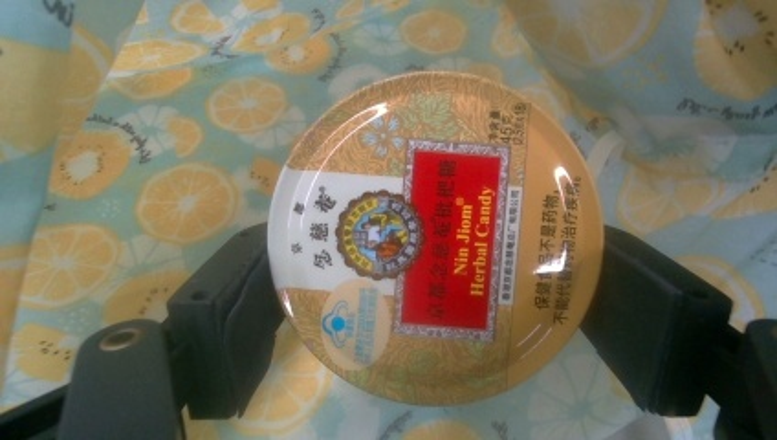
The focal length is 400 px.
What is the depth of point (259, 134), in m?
0.241
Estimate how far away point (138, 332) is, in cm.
6.0
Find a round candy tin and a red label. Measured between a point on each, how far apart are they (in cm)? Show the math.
Round candy tin: at (435, 217), depth ≈ 7.4 cm
Red label: at (455, 178), depth ≈ 7.4 cm
Offset across the image ≈ 0.8 cm
Depth offset = 7.4 − 7.4 = 0.0 cm
Straight-line distance = √(offset across the image² + depth offset²) = √(0.8² + 0.0²) = 0.8 cm
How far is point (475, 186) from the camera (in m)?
0.074
